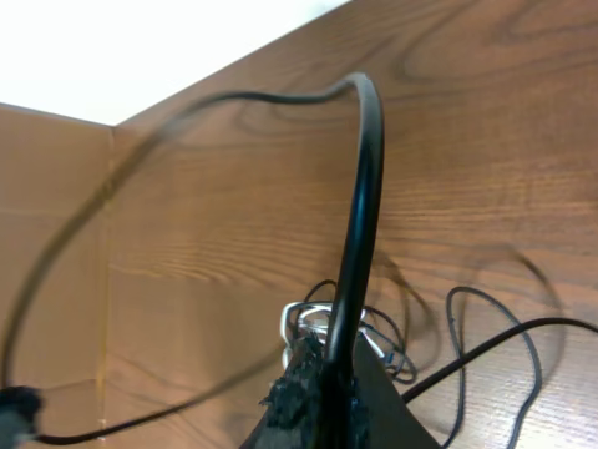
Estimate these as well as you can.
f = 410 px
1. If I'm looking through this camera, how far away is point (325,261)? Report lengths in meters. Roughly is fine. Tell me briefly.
Approximately 0.49 m.
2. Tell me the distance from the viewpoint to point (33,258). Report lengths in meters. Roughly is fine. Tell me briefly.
0.90 m, roughly.
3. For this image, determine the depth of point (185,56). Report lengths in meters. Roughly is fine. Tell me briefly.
About 0.64 m from the camera.
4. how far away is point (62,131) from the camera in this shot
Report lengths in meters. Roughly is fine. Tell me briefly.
Roughly 0.94 m from the viewpoint.
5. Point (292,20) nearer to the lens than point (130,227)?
Yes.
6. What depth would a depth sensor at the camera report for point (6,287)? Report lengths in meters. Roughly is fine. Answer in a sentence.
It's roughly 0.86 m from the lens.
